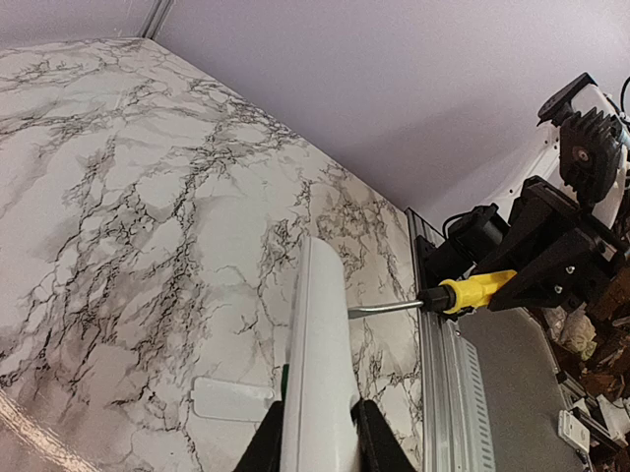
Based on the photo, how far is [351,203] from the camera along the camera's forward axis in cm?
55.2

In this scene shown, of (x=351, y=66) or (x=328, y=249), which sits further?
(x=351, y=66)

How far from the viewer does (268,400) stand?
21.7 centimetres

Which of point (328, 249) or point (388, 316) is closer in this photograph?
point (328, 249)

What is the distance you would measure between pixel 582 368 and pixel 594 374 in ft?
0.49

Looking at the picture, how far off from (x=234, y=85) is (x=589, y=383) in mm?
3380

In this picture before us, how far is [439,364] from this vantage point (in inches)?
14.72

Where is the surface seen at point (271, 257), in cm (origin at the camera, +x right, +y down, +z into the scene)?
(-5.0, 1.4, 33.3)

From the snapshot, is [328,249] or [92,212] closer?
[328,249]

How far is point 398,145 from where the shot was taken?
2.137 feet

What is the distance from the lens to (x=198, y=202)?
32.3 cm

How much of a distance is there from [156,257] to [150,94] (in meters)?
0.31

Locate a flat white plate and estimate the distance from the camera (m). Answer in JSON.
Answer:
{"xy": [231, 399], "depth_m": 0.203}

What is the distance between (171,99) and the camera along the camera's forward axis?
1.440 feet

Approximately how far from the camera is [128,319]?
0.643ft

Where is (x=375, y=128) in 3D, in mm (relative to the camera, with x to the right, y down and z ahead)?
(111, -233, 644)

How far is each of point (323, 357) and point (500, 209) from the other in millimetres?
460

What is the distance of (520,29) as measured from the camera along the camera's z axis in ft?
1.58
